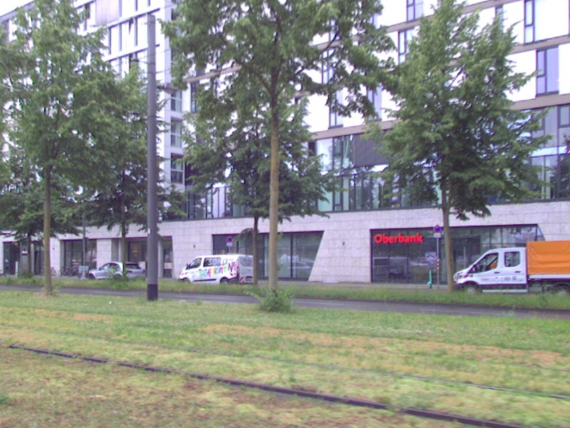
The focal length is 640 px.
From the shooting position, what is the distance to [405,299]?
2567 centimetres

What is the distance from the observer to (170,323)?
13448 mm

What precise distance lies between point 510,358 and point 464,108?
17.4 m

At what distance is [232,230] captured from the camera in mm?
49665

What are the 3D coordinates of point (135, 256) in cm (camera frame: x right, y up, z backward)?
(-1458, -402, -6114)

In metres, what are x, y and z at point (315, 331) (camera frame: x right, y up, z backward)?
(0.55, -2.15, -12.03)

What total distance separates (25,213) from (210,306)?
2800cm

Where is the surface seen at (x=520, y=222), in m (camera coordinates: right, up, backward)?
(13.07, -0.50, -37.56)

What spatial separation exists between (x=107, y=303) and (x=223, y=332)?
31.9ft

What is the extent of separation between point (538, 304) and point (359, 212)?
842 inches

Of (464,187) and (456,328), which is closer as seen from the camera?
(456,328)

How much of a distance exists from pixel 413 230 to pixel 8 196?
87.3ft

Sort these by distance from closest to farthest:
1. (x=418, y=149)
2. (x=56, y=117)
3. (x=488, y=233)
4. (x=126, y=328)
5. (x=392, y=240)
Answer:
1. (x=126, y=328)
2. (x=56, y=117)
3. (x=418, y=149)
4. (x=488, y=233)
5. (x=392, y=240)

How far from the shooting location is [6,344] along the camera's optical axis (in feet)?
32.3

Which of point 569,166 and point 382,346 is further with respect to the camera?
point 569,166

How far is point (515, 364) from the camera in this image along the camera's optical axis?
8512mm

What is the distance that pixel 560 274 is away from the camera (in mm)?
25862

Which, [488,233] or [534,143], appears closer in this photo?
[534,143]

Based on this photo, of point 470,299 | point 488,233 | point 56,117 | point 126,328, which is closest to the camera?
point 126,328

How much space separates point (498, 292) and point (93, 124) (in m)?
17.4

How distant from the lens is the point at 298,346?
977cm

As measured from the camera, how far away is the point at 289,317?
15.7 m

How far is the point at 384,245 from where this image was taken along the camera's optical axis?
42251 millimetres
